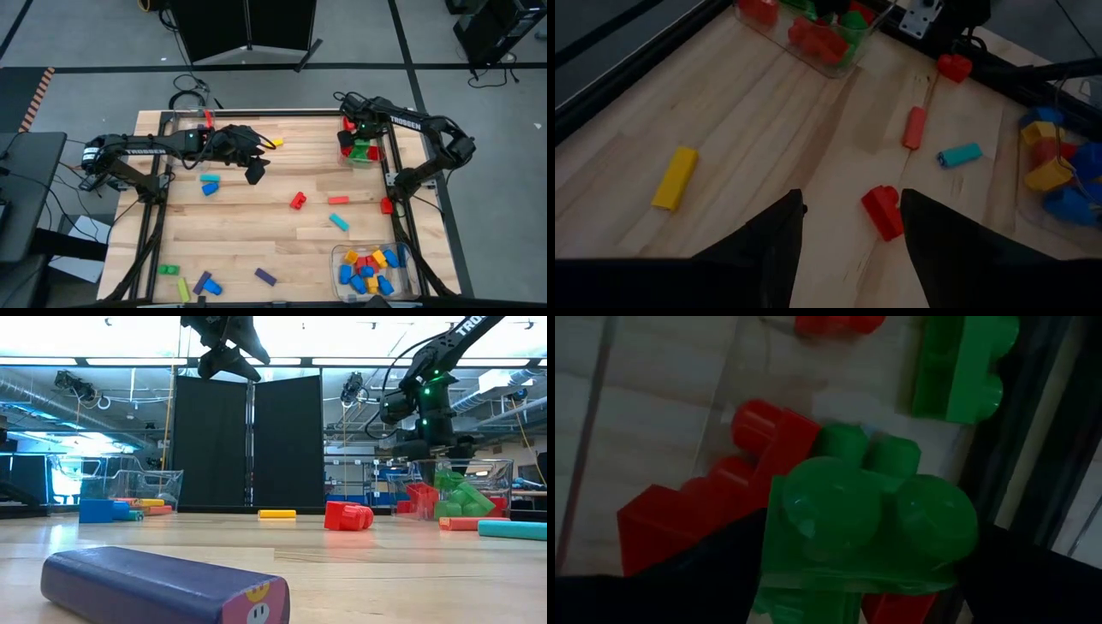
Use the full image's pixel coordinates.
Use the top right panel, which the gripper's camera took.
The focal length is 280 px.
I need to know: is the red block at (884, 209) over 20cm from the camera? Return a boolean.
=> True
I need to know: is point (704, 27) over 20cm from the camera? Return a boolean.
=> True
I need to know: is point (1014, 46) over 47cm from the camera? Return a boolean.
=> True
I need to know: is point (948, 63) over 75cm from the camera? Return a boolean.
=> False
I need to know: is point (969, 104) over 24cm from the camera? Return a boolean.
=> True
I need to know: is point (789, 60) over 19cm from the camera? Return a boolean.
=> True
Checking: how far is point (763, 265) from my camera right now?
=> 6cm
What is the true 3D distance from the red block at (884, 209) to point (969, 104)?
=> 30cm
